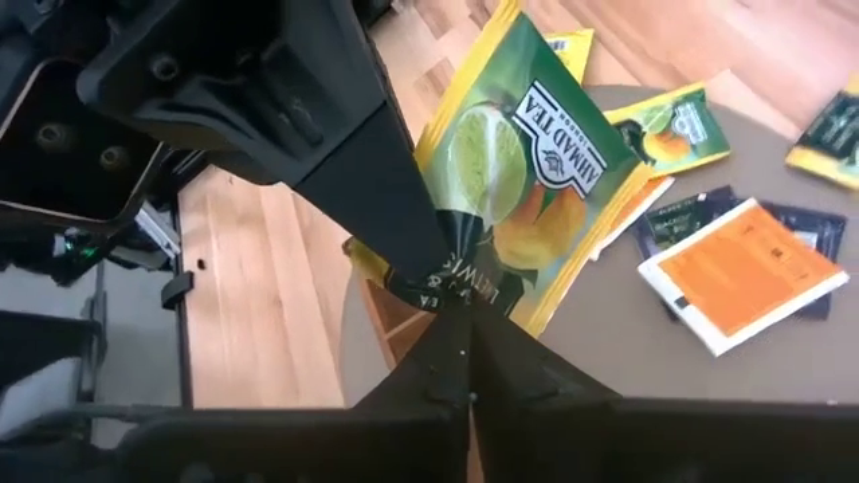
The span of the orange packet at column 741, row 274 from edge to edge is 0.08 m.
